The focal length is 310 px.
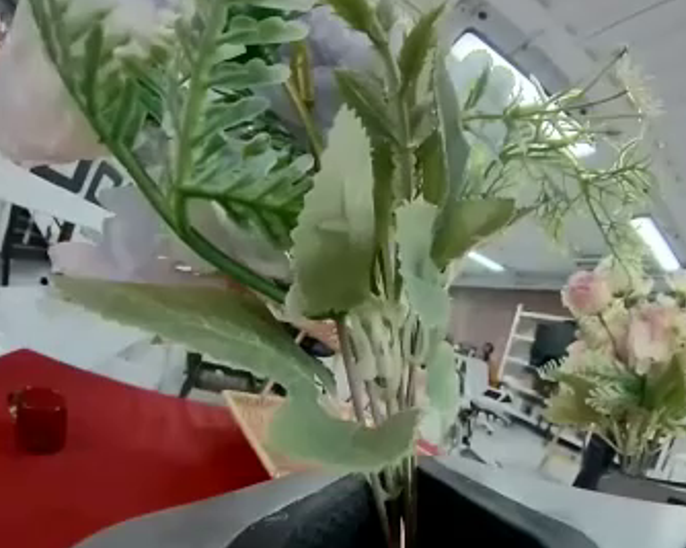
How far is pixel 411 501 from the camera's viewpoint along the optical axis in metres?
0.084

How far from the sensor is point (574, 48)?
1304 mm

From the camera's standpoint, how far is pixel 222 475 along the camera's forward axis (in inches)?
12.51

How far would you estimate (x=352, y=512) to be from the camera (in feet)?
0.245

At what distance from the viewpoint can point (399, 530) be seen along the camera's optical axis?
0.272 ft

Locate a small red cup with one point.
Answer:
(35, 421)

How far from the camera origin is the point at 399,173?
0.101 meters

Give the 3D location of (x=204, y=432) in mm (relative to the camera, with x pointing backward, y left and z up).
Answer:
(-406, 207, -222)

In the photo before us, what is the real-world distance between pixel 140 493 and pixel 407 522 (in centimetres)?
29.8

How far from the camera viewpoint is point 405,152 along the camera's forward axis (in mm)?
101

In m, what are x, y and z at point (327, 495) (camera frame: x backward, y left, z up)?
(-0.075, 0.006, -0.062)

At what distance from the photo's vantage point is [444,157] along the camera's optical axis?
0.100 meters

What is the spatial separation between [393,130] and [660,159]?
9.697ft
